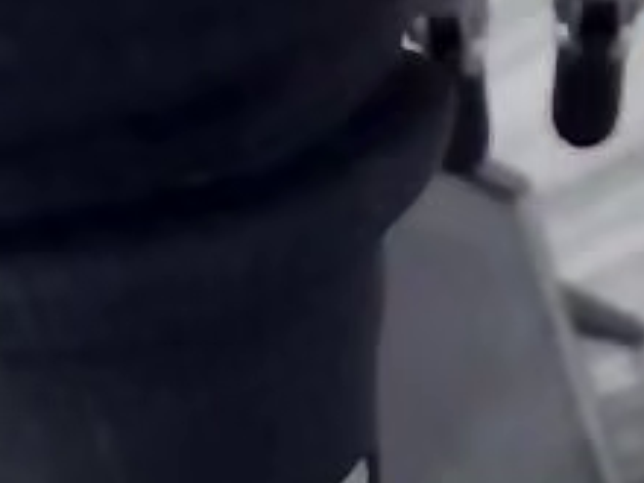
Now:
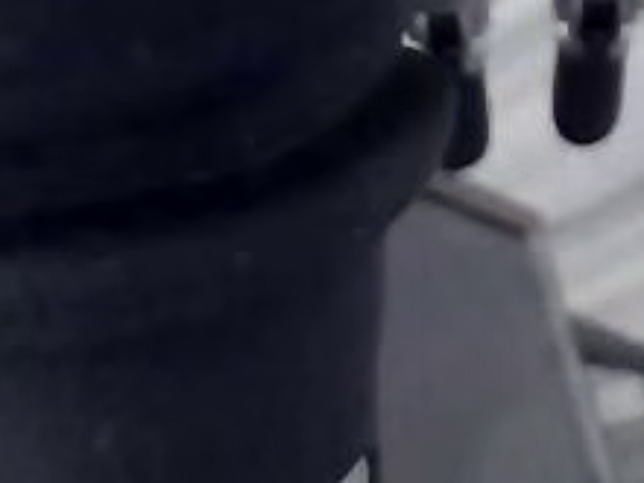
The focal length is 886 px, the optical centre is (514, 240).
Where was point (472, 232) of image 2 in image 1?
[460, 197]
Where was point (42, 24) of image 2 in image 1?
on the gripper
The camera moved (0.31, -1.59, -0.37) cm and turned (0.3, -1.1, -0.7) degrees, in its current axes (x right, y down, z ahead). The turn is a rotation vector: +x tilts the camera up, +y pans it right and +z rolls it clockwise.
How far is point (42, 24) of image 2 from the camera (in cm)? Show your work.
Match in image 1: it moves with the camera, so can't triangulate
Depth ≈ 4.0 cm
